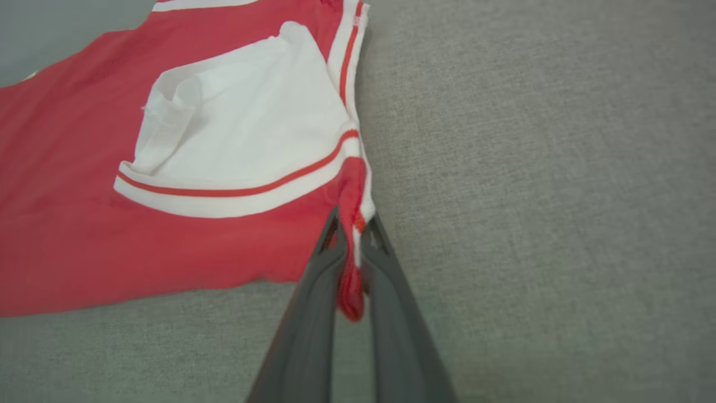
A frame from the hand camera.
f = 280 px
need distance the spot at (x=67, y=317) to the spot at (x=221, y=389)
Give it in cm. 12.0 cm
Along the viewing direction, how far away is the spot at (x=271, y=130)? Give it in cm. It's 14.3 cm away.
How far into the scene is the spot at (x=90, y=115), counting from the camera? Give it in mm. 195 mm from the camera.
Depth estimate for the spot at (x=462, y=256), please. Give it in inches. It's about 4.8 in away.
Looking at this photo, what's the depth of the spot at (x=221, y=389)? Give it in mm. 130 mm.
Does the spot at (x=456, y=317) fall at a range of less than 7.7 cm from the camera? no
